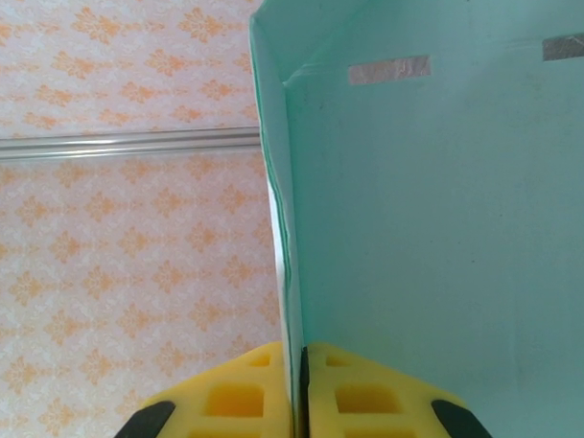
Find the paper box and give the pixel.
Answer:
(443,241)

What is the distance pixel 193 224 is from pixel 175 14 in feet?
1.223

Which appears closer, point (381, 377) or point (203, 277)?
point (381, 377)

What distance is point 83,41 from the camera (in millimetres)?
479

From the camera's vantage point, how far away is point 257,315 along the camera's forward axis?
26.84 inches

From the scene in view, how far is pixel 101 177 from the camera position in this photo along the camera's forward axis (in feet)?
2.374

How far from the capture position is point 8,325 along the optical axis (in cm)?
64.9

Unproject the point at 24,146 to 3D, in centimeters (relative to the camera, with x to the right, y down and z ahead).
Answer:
(-50.0, -13.6, 70.7)

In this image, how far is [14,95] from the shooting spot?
1.895 feet

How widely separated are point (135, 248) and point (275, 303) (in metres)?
0.277

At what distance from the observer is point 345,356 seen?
81 millimetres

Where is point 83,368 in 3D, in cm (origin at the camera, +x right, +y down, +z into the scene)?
(-35.3, 25.4, 64.1)

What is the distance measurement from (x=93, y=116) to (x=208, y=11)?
0.329 metres

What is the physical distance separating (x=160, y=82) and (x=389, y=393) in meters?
0.603

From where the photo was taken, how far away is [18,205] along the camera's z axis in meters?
0.702

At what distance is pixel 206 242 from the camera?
0.709m

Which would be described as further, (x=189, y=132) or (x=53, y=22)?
(x=189, y=132)
